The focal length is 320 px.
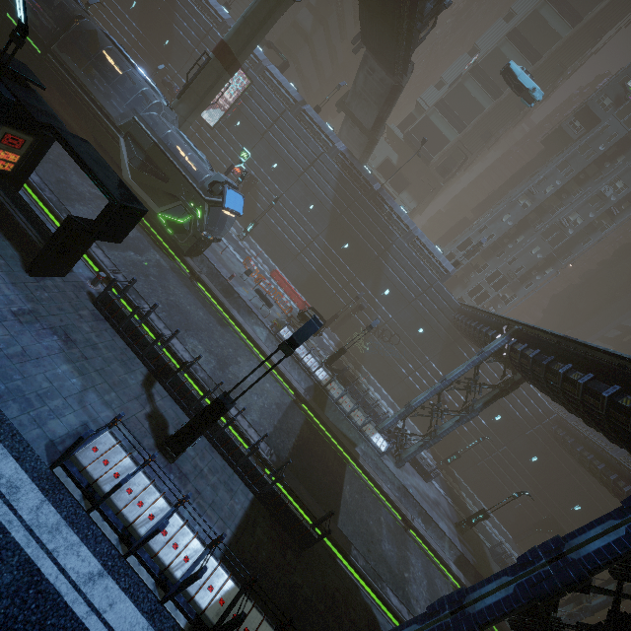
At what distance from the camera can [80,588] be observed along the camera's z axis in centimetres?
573

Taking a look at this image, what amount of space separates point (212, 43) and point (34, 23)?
763 inches

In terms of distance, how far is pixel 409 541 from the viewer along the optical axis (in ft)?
61.1

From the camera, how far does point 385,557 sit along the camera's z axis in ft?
51.5

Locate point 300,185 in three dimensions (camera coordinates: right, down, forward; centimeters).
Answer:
(-166, -1405, 3419)

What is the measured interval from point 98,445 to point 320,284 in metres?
29.1

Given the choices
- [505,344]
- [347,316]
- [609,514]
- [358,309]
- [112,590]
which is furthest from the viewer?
[347,316]

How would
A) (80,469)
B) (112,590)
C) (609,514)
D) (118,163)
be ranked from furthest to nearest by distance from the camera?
(118,163), (609,514), (80,469), (112,590)

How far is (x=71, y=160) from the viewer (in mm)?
18438

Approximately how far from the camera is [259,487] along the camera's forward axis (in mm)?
10320

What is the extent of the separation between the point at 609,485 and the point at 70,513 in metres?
33.6

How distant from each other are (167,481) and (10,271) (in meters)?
7.46

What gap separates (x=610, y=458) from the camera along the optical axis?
2622 centimetres

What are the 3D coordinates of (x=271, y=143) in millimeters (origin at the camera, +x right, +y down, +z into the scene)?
(-4724, -18524, 33969)

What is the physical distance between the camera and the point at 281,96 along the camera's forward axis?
3359cm

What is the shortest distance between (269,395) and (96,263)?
1038 cm

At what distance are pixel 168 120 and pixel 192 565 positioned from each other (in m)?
25.6

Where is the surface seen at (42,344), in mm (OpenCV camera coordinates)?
(-7176, 766, 8305)

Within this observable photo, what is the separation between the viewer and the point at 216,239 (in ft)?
64.6

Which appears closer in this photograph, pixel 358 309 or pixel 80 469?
pixel 80 469

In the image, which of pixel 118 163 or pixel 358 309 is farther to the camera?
pixel 358 309

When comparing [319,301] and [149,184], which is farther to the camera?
[319,301]

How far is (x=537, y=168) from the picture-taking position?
171 ft
